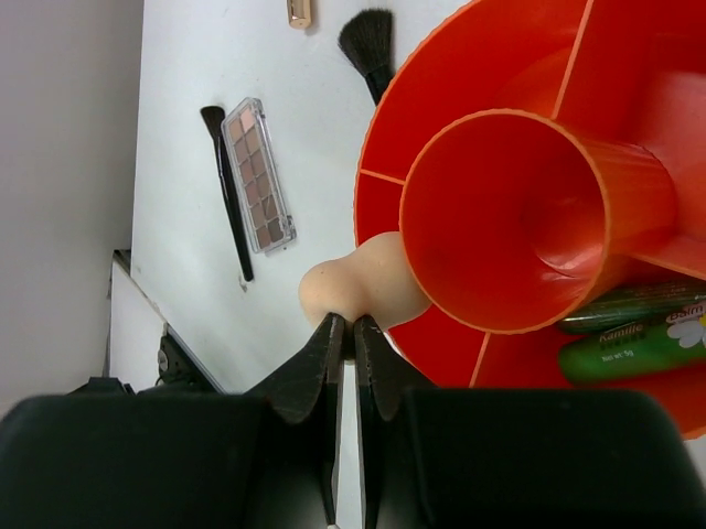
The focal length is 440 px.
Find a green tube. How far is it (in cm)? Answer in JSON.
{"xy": [667, 342], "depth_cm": 13.9}
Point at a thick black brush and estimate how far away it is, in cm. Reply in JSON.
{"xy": [366, 35], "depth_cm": 27.2}
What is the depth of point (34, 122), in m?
0.560
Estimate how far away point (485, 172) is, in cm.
15.9
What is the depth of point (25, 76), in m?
0.534
